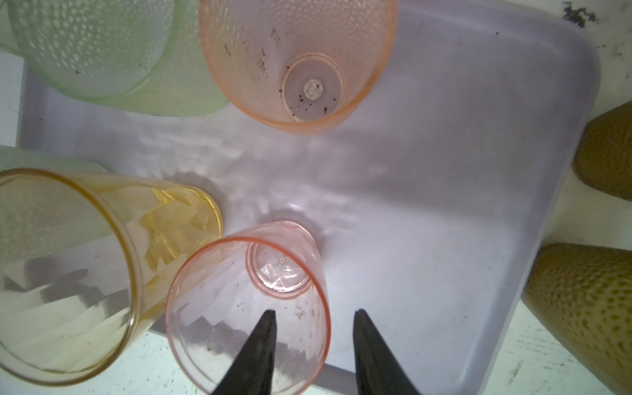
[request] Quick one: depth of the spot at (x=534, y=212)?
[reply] 0.151 m
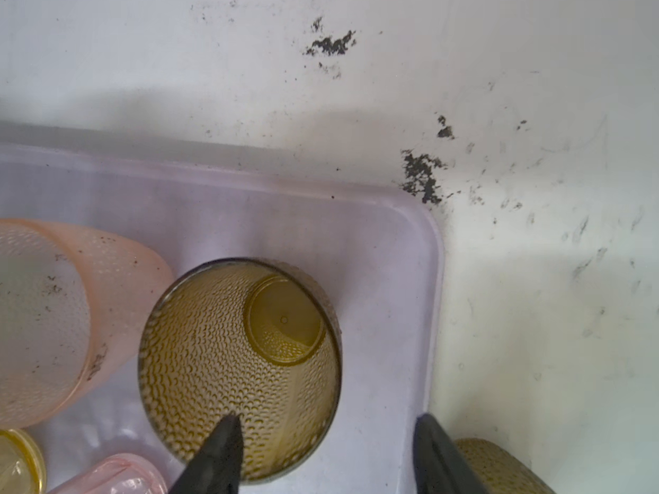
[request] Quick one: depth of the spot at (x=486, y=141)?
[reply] 0.194 m
